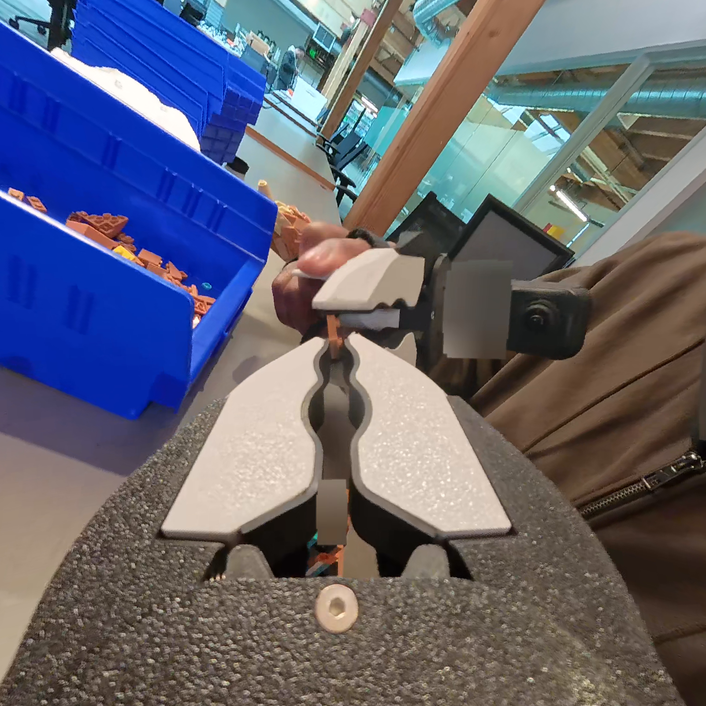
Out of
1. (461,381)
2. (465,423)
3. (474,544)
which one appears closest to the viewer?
(474,544)

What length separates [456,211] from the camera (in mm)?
3876

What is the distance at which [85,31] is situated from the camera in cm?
69.0

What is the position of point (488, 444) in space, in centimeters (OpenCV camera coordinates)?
(3.1, 2.1, 8.2)

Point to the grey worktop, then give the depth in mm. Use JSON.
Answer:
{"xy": [9, 470], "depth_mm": 150}

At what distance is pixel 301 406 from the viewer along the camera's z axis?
9.1 centimetres

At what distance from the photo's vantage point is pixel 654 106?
10.367 feet

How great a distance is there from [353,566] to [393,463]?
17.7 centimetres

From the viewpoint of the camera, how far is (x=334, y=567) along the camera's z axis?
17.3 centimetres

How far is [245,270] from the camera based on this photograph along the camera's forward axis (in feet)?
1.017

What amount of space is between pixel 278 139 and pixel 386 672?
208.2 cm

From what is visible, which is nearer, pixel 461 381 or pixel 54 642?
pixel 54 642

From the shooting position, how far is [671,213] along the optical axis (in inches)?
75.70

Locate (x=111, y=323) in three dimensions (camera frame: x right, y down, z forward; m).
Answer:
(-0.110, -0.012, 0.158)

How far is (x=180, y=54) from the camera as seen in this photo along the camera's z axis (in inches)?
27.08

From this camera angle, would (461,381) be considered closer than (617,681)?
No

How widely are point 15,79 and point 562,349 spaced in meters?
0.436

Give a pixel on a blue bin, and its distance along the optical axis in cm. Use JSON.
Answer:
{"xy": [68, 305], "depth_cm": 15.4}

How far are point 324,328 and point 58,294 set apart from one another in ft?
0.438
